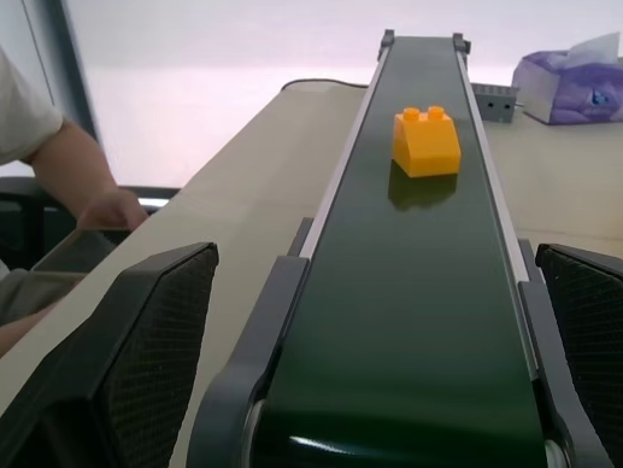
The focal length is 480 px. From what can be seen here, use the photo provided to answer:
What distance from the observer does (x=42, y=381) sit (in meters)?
0.061

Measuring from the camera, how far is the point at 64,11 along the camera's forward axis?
2.986 feet

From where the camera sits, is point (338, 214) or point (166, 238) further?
point (166, 238)

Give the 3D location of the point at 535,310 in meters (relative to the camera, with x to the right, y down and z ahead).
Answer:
(0.076, 0.026, 0.157)

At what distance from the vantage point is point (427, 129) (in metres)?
0.263

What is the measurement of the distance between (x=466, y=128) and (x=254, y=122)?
0.306 m

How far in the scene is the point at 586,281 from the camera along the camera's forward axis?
8.2 cm

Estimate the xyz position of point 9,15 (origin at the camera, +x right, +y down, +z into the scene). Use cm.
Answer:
(-56.8, -41.2, 89.7)

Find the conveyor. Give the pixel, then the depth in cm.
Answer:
(413,288), 17.5 cm

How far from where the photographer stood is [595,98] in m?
0.513

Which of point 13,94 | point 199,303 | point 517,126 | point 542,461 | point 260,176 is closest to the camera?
point 199,303

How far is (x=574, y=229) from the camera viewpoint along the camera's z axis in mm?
342

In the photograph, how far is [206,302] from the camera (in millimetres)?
101

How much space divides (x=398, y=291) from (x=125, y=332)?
124 millimetres

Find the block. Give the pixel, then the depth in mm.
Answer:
(427, 142), 261 mm

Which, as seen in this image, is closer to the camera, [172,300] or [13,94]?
[172,300]

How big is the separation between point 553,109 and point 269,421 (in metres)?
0.517

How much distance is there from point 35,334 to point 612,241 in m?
0.377

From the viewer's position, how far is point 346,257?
7.56 inches
